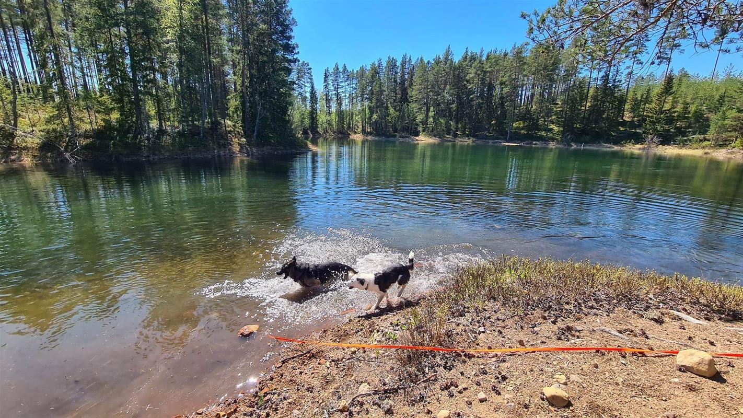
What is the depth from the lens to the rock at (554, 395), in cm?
333.8
